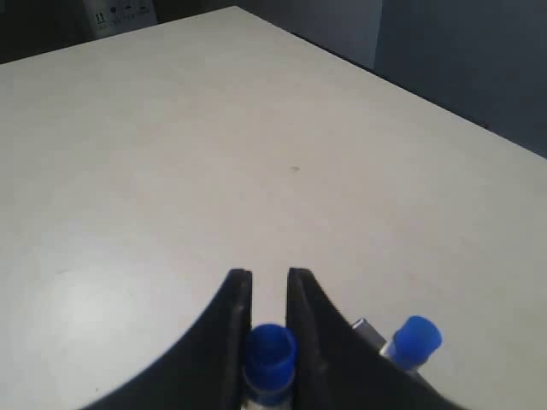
From the camera's viewpoint, the farther of the spot at (178, 197) and the spot at (44, 336) is the spot at (178, 197).
The Euclidean distance from the spot at (89, 296) to the spot at (178, 197) measures 108 mm.
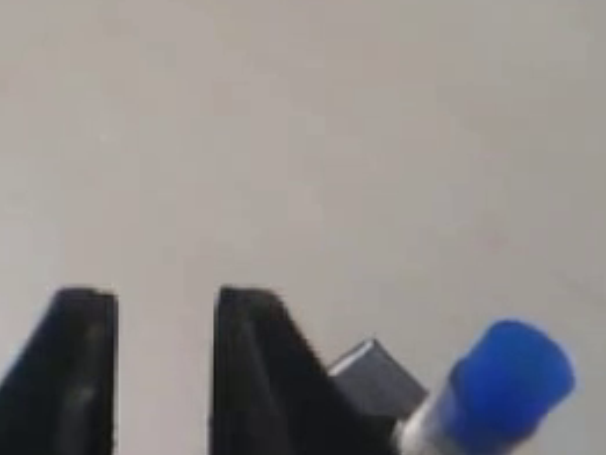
From the camera's viewpoint, the farther of the spot at (474, 412) and the spot at (80, 277) is the spot at (80, 277).
The Euclidean distance from the spot at (237, 89) to the spot at (131, 172) measures 45 mm.
